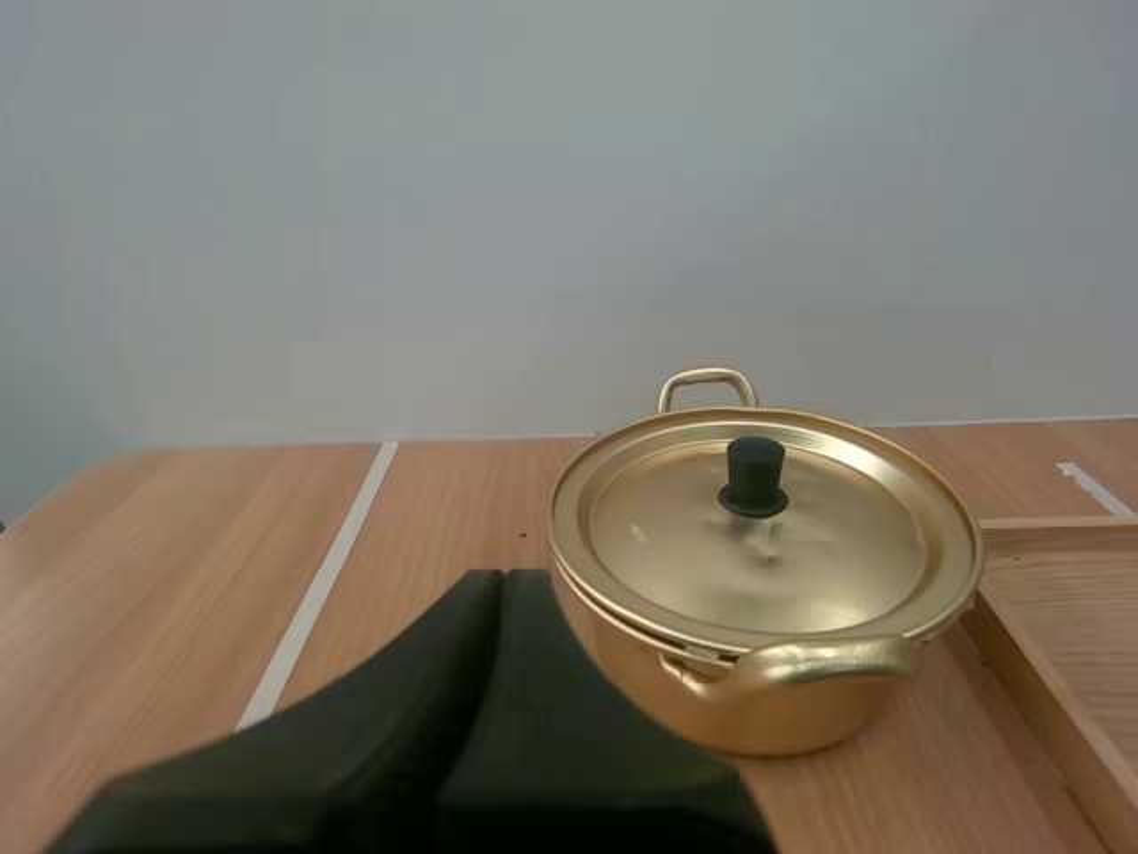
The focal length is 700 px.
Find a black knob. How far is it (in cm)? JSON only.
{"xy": [753, 493], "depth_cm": 27.4}
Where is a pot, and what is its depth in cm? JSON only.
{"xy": [760, 564], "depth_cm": 25.2}
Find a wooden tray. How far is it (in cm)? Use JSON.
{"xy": [1053, 621], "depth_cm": 30.8}
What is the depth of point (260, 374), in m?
0.48
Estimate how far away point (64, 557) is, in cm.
39.8
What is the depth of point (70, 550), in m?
0.40
